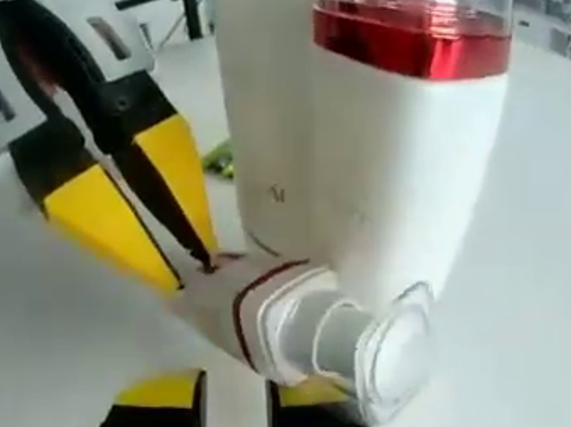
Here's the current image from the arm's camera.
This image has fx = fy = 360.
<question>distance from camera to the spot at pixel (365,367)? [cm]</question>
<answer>Around 6.9 centimeters</answer>
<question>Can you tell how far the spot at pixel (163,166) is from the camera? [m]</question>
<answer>Around 0.115 meters</answer>
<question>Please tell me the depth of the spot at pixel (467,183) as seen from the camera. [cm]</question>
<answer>Around 7.5 centimeters</answer>
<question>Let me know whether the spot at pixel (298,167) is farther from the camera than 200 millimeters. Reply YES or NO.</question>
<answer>NO</answer>
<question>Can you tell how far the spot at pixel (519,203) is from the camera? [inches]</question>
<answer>Around 8.6 inches</answer>
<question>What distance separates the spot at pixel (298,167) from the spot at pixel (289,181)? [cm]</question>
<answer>Around 0.7 centimeters</answer>
